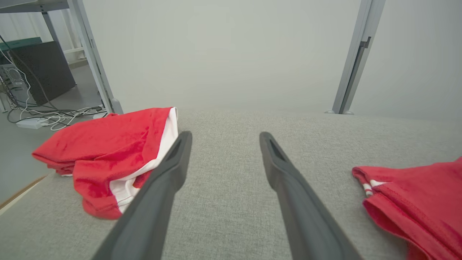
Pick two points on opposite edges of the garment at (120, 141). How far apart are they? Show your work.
Real size ≈ 16.1 cm
Edge pixels: (74, 186), (155, 108)
Size in the image = √((155 − 74)² + (186 − 108)²) = 112 px
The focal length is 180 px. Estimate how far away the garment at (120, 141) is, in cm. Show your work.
Depth = focal length × real size ÷ size in the image = 180 × 16.1 ÷ 112 = 25.9 cm
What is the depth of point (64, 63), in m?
1.494
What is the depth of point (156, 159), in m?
0.243
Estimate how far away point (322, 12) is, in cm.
52.1
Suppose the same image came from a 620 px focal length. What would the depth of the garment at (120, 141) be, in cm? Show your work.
Depth = focal length × real size ÷ size in the image = 620 × 16.1 ÷ 112 = 89.1 cm
